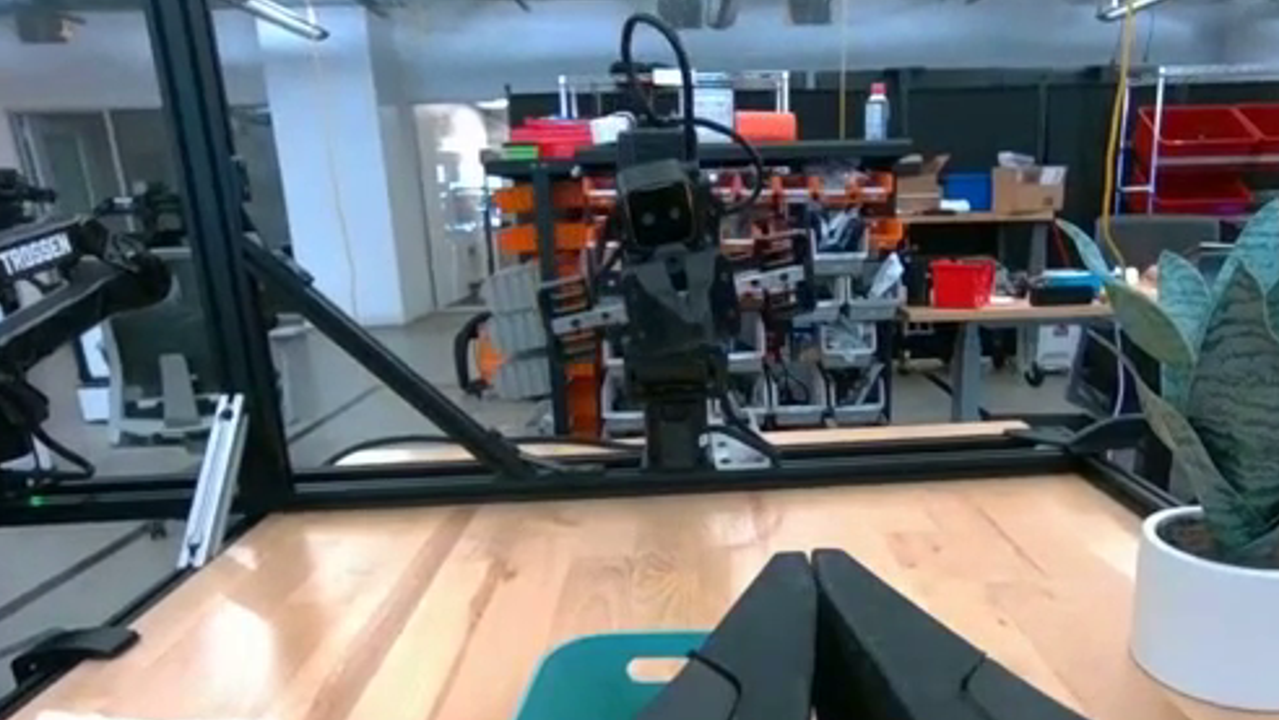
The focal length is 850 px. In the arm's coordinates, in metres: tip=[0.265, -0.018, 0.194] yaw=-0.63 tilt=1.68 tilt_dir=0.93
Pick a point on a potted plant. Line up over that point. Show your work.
Potted plant: pixel (1272, 375)
Where the gripper would land: below the image
Error right in the image: about 0.225 m
Error up in the image: about 0.255 m
Image right, in the arm's axes = (cos(yaw), sin(yaw)) = (cos(-0.63), sin(-0.63)) = (0.808, -0.589)
Image up, in the arm's axes = (-sin(yaw), cos(yaw)) = (0.589, 0.808)
Move = error right * image right + error up * image up = 0.225 * (0.808, -0.589) + 0.255 * (0.589, 0.808) = (0.332, 0.074) m
New position = tip + move = (0.265, -0.018) + (0.332, 0.074) = (0.597, 0.056) m
Length of the move = sqrt(0.332^2 + 0.074^2) = 0.340 m
Lined up before moving (within 0.02 m)? 0.340 >= 0.02, so no
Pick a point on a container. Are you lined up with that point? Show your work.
Container: pixel (583, 697)
Where the gripper would land: below the image
Error right in the image: about -0.079 m
Error up in the image: about 0.239 m
Image right, in the arm's axes = (cos(yaw), sin(yaw)) = (cos(-0.63), sin(-0.63)) = (0.808, -0.589)
Image up, in the arm's axes = (-sin(yaw), cos(yaw)) = (0.589, 0.808)
Move = error right * image right + error up * image up = -0.079 * (0.808, -0.589) + 0.239 * (0.589, 0.808) = (0.077, 0.240) m
New position = tip + move = (0.265, -0.018) + (0.077, 0.240) = (0.342, 0.222) m
Length of the move = sqrt(0.077^2 + 0.240^2) = 0.252 m
Lined up (within 0.02 m)? 0.252 >= 0.02, so no
